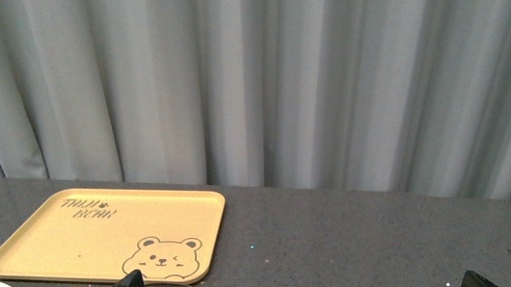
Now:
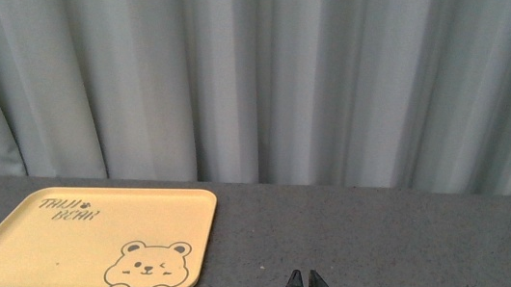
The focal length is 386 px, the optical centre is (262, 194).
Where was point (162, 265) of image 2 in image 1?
[175, 258]
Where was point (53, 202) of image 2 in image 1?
[73, 202]
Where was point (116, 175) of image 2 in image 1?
[131, 178]
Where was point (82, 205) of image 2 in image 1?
[100, 205]
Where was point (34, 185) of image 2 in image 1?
[55, 187]
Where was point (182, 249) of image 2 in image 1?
[193, 244]
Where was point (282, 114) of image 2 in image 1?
[286, 121]
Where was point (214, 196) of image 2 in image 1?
[222, 198]
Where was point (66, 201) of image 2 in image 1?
[85, 201]
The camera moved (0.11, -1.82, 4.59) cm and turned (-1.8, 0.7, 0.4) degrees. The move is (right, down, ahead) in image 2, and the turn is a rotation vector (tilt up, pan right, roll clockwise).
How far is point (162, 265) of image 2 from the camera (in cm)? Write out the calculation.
In image 1: (175, 258)
Lens distortion: small
Without the rotation = (175, 258) rotated by (1.8, -0.7, -0.4) degrees = (171, 246)
Disparity in y = 246 - 265 = -19 px
Pixels from centre = 246 - 194 = 52 px
Depth = (focal length * move down - pixels from centre * move ahead) / disparity = (386 * (-1.82) - 52 * 4.59) / (-19) = (-702.52 - 238.68) / (-19) = -941.2 / (-19) = 49.5 cm
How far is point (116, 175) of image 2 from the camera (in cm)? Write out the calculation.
In image 1: (131, 178)
Lens distortion: small
Without the rotation = (131, 178) rotated by (1.8, -0.7, -0.4) degrees = (125, 167)
Disparity in x = 125 - 116 = 9 px, too small to triangulate
Depth by eye ≈ 69.7 cm
